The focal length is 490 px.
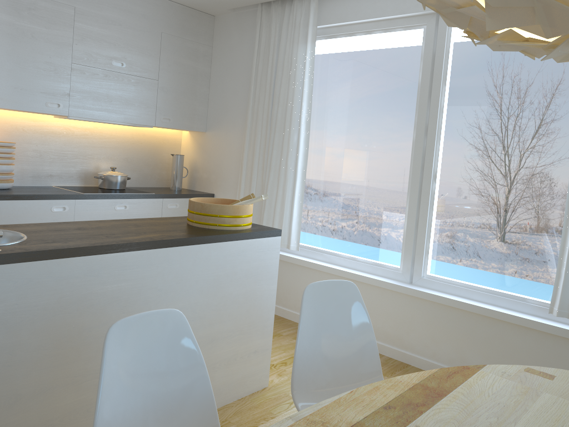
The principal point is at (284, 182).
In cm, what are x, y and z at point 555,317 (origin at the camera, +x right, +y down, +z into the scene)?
(161, 80, 291)

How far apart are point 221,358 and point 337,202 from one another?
1747mm

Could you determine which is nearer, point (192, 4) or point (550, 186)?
point (550, 186)

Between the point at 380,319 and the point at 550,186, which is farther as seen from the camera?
the point at 380,319

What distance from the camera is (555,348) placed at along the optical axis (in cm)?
286

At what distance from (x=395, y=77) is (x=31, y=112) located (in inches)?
111

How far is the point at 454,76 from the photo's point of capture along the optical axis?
3.37 meters

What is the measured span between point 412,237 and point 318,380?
1.86 meters

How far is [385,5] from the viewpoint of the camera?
3626mm

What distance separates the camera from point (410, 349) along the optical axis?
11.3ft

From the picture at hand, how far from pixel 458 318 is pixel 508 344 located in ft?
1.07

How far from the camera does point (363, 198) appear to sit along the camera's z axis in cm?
383

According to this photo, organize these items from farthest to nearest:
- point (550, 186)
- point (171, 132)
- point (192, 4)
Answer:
point (171, 132)
point (192, 4)
point (550, 186)

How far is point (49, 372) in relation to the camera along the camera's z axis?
1.93 metres

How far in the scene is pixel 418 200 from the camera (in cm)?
352

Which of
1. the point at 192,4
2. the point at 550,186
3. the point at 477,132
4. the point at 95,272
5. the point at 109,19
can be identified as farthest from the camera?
the point at 192,4

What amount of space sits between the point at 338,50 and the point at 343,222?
4.59 ft

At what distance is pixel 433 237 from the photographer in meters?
3.46

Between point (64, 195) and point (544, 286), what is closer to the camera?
point (544, 286)

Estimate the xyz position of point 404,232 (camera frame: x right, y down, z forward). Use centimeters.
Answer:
(87, 36, 359)

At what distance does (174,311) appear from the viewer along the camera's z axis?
4.90ft

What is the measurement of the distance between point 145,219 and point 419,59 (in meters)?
2.20

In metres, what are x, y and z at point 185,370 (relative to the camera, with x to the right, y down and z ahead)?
(-0.30, 0.57, 1.49)
